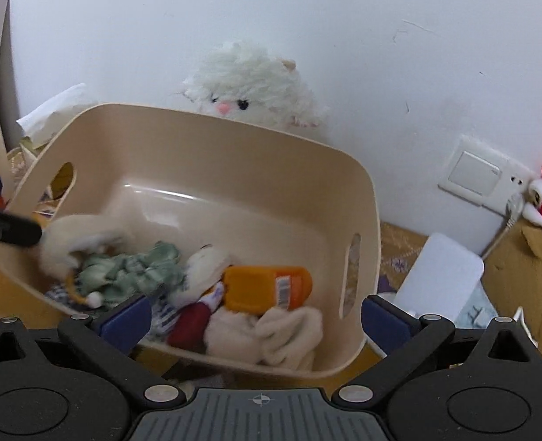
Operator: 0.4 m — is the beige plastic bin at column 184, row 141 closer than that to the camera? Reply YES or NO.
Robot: YES
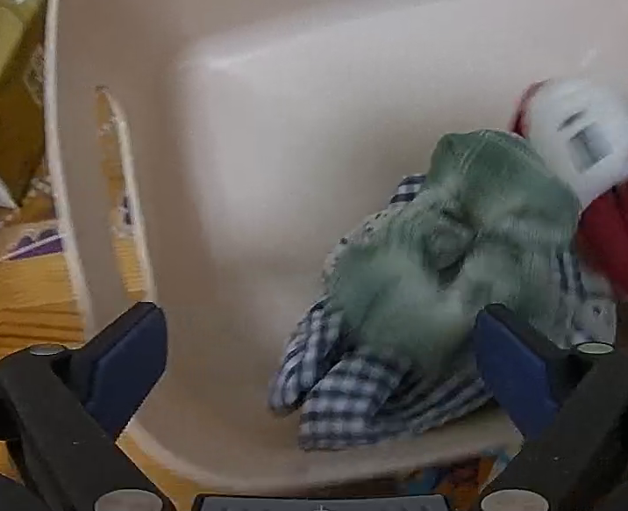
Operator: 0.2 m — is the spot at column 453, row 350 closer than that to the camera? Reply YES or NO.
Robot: YES
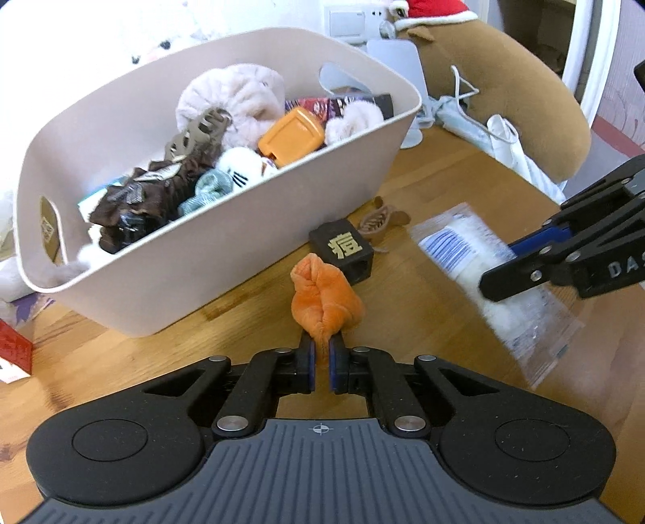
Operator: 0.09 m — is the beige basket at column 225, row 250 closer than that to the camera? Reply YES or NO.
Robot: NO
